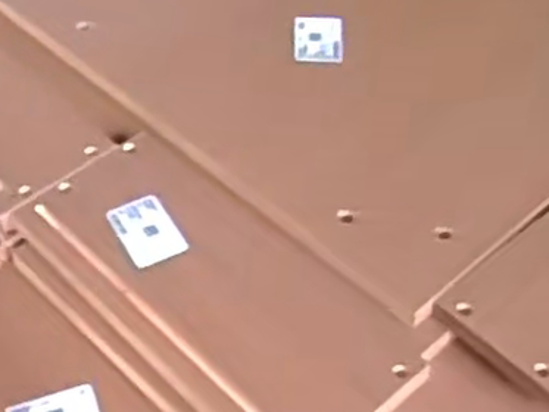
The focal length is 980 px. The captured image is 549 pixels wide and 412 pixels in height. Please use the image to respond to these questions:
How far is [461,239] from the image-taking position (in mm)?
713

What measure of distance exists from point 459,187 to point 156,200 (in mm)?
225

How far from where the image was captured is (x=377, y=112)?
80.0 centimetres

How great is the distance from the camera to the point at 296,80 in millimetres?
820

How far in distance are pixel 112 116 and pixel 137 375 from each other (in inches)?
8.99

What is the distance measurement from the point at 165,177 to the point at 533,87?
0.313 meters

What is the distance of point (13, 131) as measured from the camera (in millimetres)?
771

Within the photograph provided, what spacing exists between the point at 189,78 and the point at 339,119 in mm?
130

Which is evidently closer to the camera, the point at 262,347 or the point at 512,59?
the point at 262,347

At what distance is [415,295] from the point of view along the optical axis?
679 mm

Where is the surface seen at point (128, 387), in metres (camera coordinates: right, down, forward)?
(-0.097, 0.121, 0.650)

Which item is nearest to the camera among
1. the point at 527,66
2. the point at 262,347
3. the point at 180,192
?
the point at 262,347

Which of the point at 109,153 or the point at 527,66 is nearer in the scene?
the point at 109,153

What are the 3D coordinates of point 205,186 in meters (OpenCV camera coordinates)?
(-0.052, -0.015, 0.735)

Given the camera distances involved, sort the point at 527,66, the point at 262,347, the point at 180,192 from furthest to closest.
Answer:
the point at 527,66 > the point at 180,192 > the point at 262,347

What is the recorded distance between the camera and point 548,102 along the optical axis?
81.3 cm

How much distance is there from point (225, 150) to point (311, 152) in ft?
0.216

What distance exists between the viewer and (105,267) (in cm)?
68.5

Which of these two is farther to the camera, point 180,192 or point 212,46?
point 212,46

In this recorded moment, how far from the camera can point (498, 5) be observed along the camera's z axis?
0.895 m

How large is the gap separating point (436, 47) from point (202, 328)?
0.344 m

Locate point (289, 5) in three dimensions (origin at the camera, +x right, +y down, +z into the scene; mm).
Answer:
(13, -180, 884)

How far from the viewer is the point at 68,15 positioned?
0.866m
